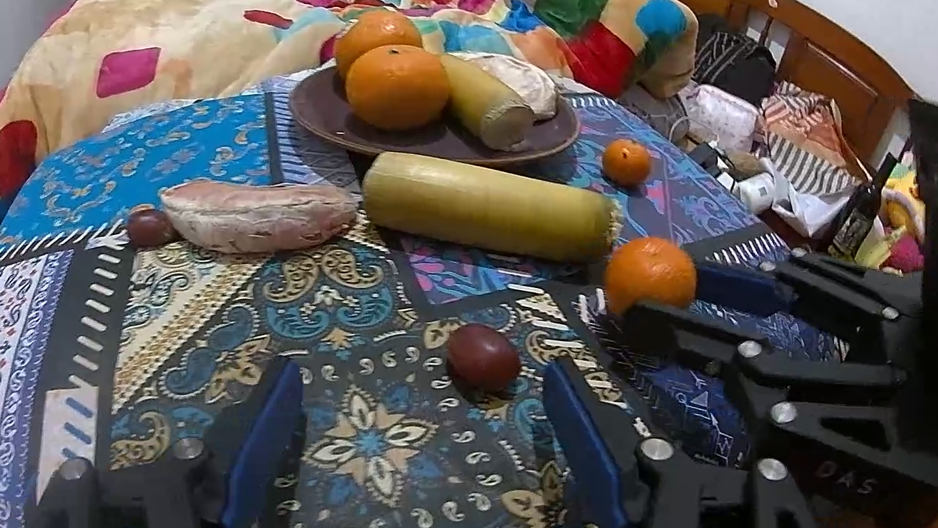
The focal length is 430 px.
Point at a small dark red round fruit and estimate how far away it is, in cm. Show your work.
Position in the image: (483, 353)
Endpoints: (449, 338), (516, 377)
Apparent size = sqrt((516 - 449)**2 + (377 - 338)**2) = 78 px
Actual size ~ 2.5 cm
Depth = focal length * actual size / apparent size = 430 * 2.5 / 78 = 13.8 cm
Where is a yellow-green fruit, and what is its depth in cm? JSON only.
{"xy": [485, 108], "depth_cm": 23.3}
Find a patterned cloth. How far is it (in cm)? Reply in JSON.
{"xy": [354, 430], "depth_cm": 12.2}
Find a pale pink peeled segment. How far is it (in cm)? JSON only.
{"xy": [258, 224], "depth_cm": 16.8}
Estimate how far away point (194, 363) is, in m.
0.13
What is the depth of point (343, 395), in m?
0.13
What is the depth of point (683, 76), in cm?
70.7
